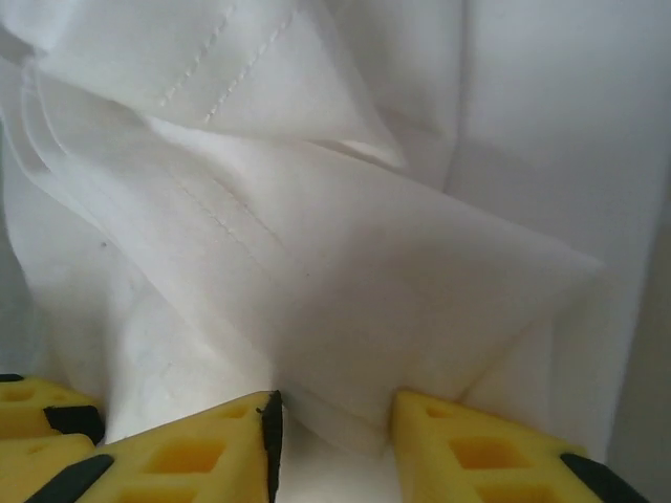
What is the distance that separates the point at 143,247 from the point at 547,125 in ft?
0.362

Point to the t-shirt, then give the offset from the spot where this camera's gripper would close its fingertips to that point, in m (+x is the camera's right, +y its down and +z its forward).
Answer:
[419, 284], offset (0.018, -0.029, -0.001)

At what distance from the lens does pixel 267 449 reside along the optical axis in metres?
0.080

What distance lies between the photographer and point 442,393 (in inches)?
3.54

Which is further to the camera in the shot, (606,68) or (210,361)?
(210,361)

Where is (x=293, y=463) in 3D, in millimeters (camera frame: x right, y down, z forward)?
(-11, 54, 107)

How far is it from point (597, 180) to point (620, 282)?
20 mm

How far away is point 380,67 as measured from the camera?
0.101 metres

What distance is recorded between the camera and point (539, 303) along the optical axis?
8.3cm

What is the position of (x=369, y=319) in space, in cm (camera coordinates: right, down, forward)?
(0.8, 1.5, 9.6)

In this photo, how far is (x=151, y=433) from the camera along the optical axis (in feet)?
0.235

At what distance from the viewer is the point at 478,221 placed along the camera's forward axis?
87mm

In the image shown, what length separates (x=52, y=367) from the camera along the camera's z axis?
0.156m

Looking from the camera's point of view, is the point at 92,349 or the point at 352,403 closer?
the point at 352,403

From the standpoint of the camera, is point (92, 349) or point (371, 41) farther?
point (92, 349)

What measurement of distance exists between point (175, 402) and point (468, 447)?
87mm

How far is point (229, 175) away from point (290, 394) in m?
0.061

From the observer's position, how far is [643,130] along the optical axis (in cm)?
7.6
